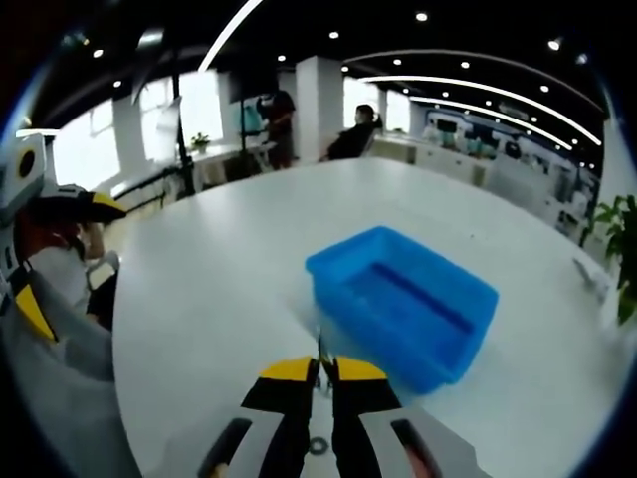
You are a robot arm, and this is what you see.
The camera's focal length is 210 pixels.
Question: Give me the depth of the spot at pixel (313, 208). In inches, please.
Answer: 17.8 in

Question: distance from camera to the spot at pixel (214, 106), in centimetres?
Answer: 273.8 cm

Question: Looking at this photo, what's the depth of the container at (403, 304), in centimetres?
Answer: 22.4 cm

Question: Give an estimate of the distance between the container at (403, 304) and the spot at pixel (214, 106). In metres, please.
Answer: 4.221 m

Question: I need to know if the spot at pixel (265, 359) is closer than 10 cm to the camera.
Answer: No

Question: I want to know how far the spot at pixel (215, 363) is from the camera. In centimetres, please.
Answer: 16.4 cm

